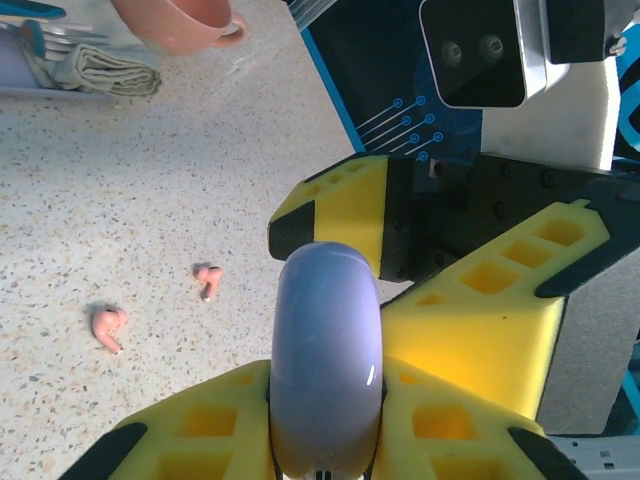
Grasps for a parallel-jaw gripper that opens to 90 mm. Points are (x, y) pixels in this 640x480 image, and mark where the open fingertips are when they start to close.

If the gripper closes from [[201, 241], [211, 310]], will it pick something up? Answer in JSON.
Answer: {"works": false, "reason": "slips"}

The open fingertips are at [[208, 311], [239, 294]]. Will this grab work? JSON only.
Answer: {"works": false, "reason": "misses"}

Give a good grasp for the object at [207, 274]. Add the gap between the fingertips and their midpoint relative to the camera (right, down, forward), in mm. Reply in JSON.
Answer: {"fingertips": [[188, 271], [221, 286]], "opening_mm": 35, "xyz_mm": [-102, 35, 346]}

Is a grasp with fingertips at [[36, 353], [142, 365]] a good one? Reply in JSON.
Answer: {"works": false, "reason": "slips"}

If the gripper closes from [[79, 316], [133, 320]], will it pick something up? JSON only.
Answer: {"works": true}

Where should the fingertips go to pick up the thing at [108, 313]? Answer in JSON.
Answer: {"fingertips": [[54, 334], [153, 319]]}

